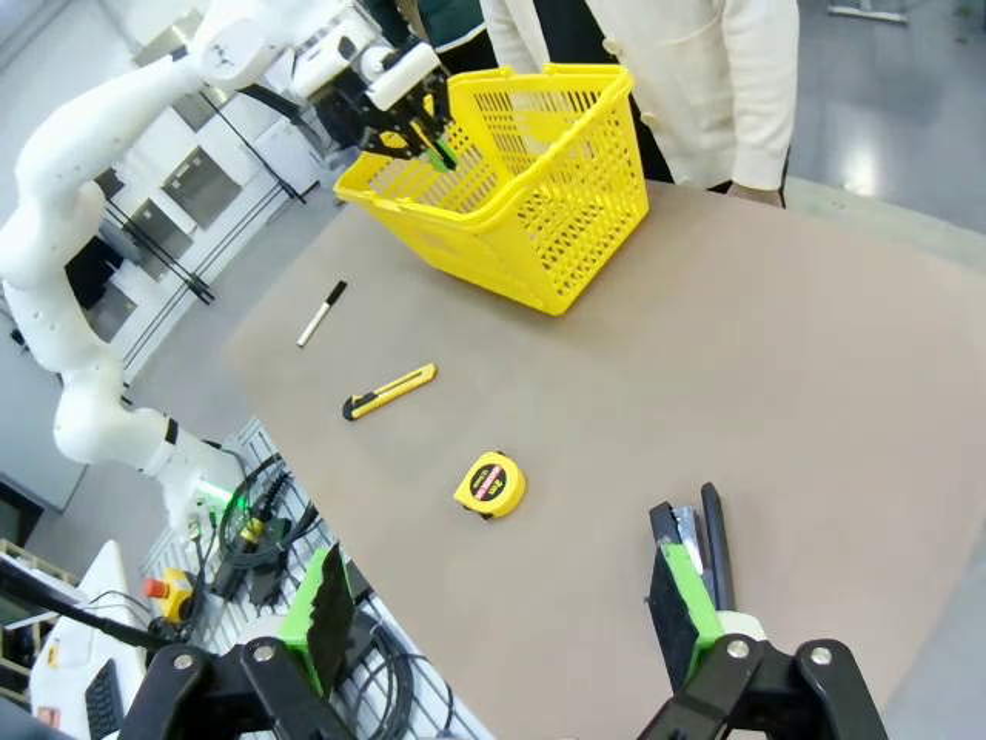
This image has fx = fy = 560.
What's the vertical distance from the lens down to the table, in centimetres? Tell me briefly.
It's 43.4 centimeters up.
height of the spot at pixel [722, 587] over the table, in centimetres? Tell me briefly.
It's 3.0 centimeters up.
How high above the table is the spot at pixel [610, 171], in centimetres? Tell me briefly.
It's 10.5 centimeters up.
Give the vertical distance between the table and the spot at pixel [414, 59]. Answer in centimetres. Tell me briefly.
It's 30.7 centimeters up.
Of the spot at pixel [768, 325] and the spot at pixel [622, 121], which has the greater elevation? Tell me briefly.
The spot at pixel [622, 121] is higher.
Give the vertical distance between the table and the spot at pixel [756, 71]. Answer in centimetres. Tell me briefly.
Its height is 12.7 centimeters.
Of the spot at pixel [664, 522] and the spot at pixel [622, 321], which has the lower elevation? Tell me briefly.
The spot at pixel [622, 321] is lower.
